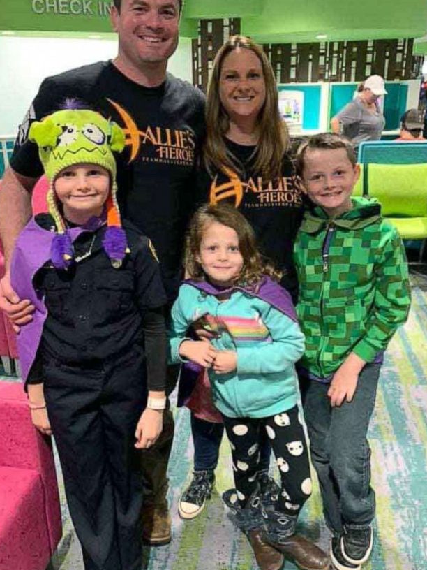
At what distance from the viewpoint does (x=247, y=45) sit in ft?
5.43

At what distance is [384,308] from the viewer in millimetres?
1665

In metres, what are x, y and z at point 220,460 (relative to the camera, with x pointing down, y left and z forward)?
(0.77, -0.03, 2.47)

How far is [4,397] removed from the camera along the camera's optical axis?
1649 millimetres

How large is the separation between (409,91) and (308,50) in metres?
2.04

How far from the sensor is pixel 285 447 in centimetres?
169

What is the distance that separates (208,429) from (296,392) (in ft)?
1.55

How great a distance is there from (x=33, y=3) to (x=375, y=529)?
8.04 metres

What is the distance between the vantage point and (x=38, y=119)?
62.0 inches

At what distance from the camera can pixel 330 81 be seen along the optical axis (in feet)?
34.3

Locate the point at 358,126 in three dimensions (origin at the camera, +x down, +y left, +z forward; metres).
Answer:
(-1.75, -1.60, 6.23)

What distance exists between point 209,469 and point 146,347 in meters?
0.89

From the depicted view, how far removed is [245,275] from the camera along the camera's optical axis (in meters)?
1.62

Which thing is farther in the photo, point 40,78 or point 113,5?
point 40,78

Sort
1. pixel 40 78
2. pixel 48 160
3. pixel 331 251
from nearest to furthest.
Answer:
pixel 48 160
pixel 331 251
pixel 40 78

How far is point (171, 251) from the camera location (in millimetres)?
1664

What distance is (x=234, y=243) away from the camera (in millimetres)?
1585

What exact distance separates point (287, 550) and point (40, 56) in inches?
416

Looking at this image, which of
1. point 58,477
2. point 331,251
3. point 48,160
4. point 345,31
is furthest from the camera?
point 345,31

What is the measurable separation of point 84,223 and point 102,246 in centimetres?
8

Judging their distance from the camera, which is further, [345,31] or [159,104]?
[345,31]

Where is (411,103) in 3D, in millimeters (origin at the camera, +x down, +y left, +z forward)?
(-3107, -3390, 9714)

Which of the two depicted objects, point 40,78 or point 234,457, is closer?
point 234,457
